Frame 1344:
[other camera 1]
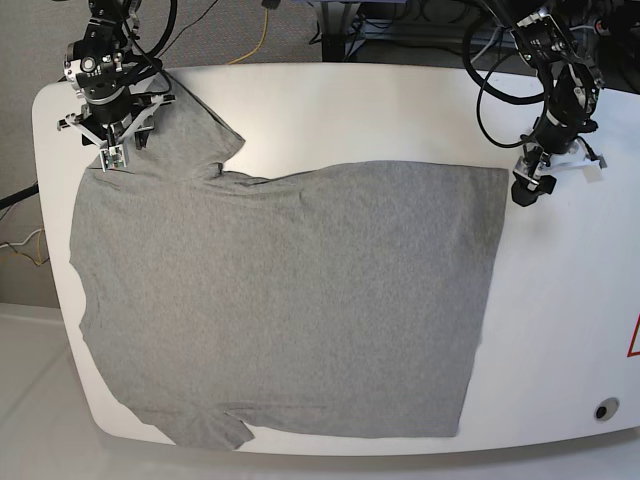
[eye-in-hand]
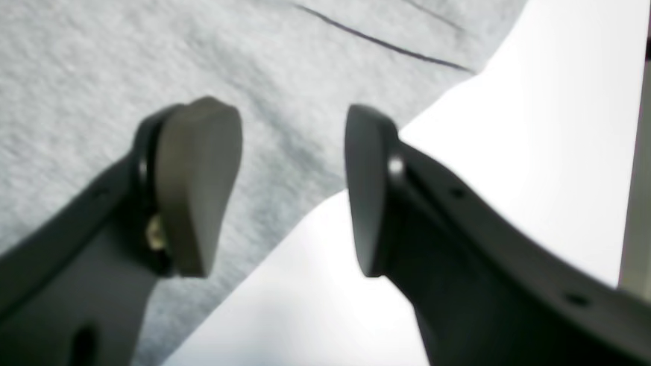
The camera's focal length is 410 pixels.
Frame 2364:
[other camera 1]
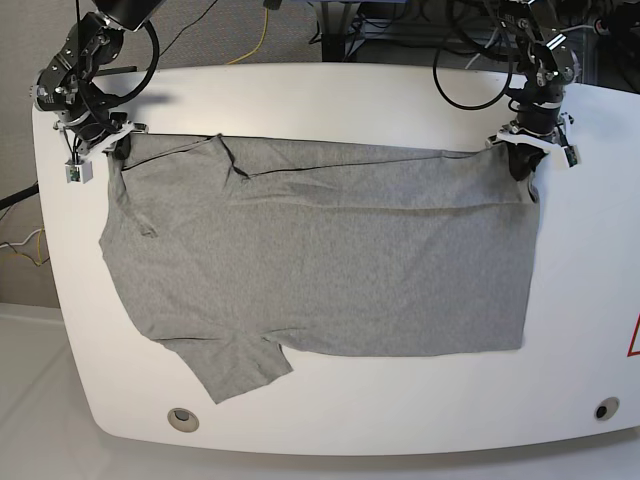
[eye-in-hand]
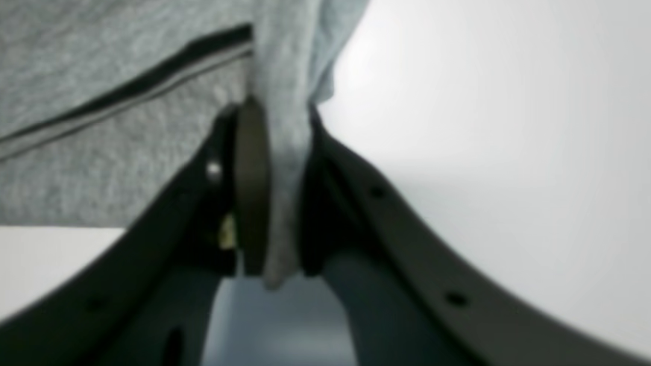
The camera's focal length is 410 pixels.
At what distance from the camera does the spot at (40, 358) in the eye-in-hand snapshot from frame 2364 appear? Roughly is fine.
2 in
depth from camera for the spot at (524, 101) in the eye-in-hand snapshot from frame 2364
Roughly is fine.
5 in
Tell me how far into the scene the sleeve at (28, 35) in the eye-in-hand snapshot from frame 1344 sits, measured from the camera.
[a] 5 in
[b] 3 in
a
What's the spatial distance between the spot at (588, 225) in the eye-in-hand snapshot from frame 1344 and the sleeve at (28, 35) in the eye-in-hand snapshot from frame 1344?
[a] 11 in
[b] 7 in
a
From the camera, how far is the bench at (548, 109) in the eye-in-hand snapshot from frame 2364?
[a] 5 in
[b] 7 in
a
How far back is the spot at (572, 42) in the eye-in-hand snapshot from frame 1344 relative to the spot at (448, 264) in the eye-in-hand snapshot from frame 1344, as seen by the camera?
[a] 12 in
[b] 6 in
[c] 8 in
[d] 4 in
b
